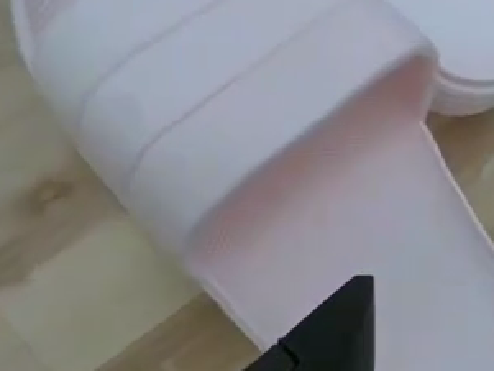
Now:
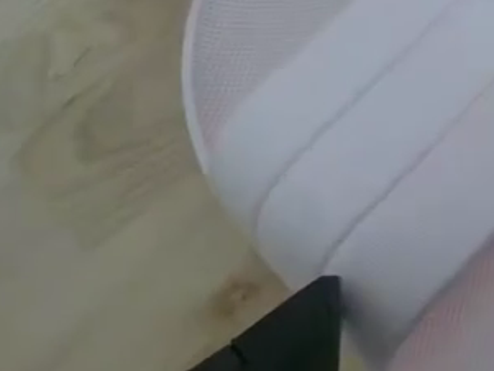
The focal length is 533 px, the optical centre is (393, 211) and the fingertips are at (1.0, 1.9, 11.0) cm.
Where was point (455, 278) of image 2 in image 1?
[248, 181]
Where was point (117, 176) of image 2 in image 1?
out of view
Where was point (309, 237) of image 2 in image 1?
[124, 139]
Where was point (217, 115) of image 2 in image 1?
[45, 14]
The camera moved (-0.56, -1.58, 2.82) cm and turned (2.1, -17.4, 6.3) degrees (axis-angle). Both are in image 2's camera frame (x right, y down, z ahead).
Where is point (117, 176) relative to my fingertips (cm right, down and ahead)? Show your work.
In image 1: out of view, so can't triangulate
Depth: about 17.2 cm
Right of the camera = (x - centre x) * depth / focal length = (117 - 393) * 17.2 / 533 = -8.9 cm
Down from the camera = (y - centre y) * depth / focal length = (176 - 211) * 17.2 / 533 = -1.1 cm
From the fingertips = (right, down, depth) - fingertips = (-8.9, -1.1, 17.2) - (1.0, 1.9, 11.0) = (-9.9, -3.0, 6.2) cm
If I closed now, would that point be between the fingertips? no
